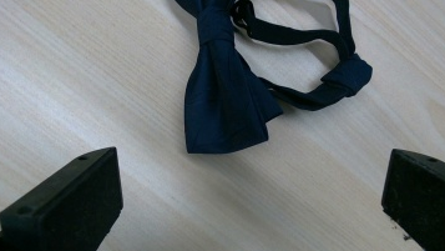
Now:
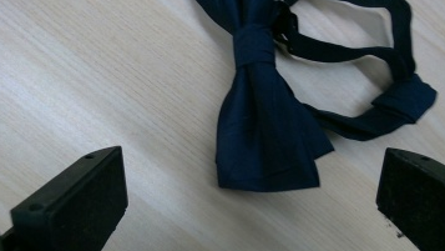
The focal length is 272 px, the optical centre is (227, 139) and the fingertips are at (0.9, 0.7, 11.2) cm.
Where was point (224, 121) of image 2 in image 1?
[191, 92]
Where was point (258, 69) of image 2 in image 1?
[217, 46]
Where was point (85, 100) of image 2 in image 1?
[67, 78]
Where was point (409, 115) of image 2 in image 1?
[350, 87]
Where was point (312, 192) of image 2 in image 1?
[272, 160]
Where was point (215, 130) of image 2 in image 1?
[183, 103]
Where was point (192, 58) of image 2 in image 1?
[164, 40]
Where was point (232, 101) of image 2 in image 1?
[197, 75]
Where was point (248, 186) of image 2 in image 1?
[212, 150]
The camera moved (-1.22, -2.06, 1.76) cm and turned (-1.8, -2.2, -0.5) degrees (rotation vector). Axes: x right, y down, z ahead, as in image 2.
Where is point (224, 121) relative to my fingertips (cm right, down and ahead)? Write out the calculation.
Match in image 1: (191, 92)
Lens distortion: small
Corrected for the turn = (191, 92) rotated by (1.8, 2.2, 0.5) degrees = (202, 83)
Parallax in y = 83 - 121 = -38 px
Pixels from centre = 83 - 139 = -56 px
Depth = (focal length * move down - pixels from centre * move ahead) / parallax = (272 * (-2.06) - (-56) * 1.76) / (-38) = (-560.32 - (-98.56)) / (-38) = -461.76 / (-38) = 12.2 cm
Right of the camera = (x - centre x) * depth / focal length = (224 - 227) * 12.2 / 272 = -0.1 cm
Down from the camera = (y - centre y) * depth / focal length = (121 - 139) * 12.2 / 272 = -0.8 cm
From the fingertips = (right, down, depth) - fingertips = (-0.1, -0.8, 12.2) - (0.9, 0.7, 11.2) = (-1.0, -1.5, 1.0) cm
Between the fingers? maybe
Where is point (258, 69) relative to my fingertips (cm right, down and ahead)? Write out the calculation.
Match in image 1: (217, 46)
Lens distortion: small
Corrected for the turn = (217, 46) rotated by (1.8, 2.2, 0.5) degrees = (228, 36)
Parallax in y = 36 - 69 = -33 px
Pixels from centre = 36 - 139 = -103 px
Depth = (focal length * move down - pixels from centre * move ahead) / parallax = (272 * (-2.06) - (-103) * 1.76) / (-33) = (-560.32 - (-181.28)) / (-33) = -379.04 / (-33) = 11.5 cm
Right of the camera = (x - centre x) * depth / focal length = (258 - 227) * 11.5 / 272 = 1.3 cm
Down from the camera = (y - centre y) * depth / focal length = (69 - 139) * 11.5 / 272 = -3.0 cm
From the fingertips = (right, down, depth) - fingertips = (1.3, -3.0, 11.5) - (0.9, 0.7, 11.2) = (0.4, -3.7, 0.3) cm
Between the fingers? no
